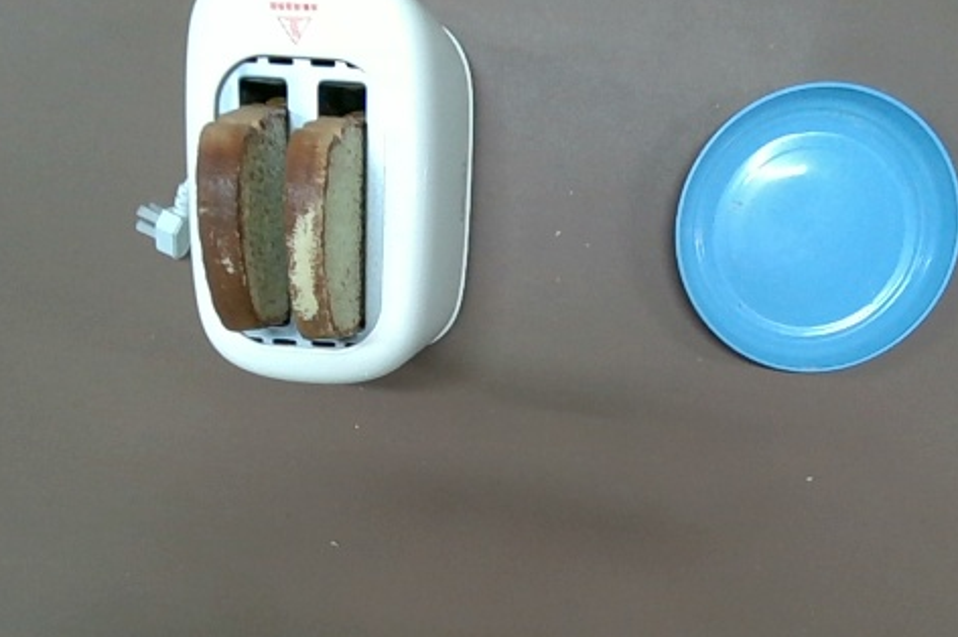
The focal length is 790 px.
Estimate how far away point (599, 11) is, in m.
0.537
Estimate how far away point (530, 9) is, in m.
0.539
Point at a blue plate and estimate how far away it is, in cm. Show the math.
Position in the image: (818, 216)
Endpoints: (818, 84), (818, 370)
Span in the image = 370 - 84 = 286 px
Actual span ~ 19.8 cm
Distance = focal length * actual span / span in the image = 790 * 19.8 / 286 = 54.7 cm
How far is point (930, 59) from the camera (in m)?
0.538
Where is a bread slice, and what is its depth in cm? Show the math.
Position in the image: (242, 145)
Endpoints: (242, 108), (242, 329)
Span in the image = 329 - 108 = 221 px
Actual span ~ 10.4 cm
Distance = focal length * actual span / span in the image = 790 * 10.4 / 221 = 37.2 cm
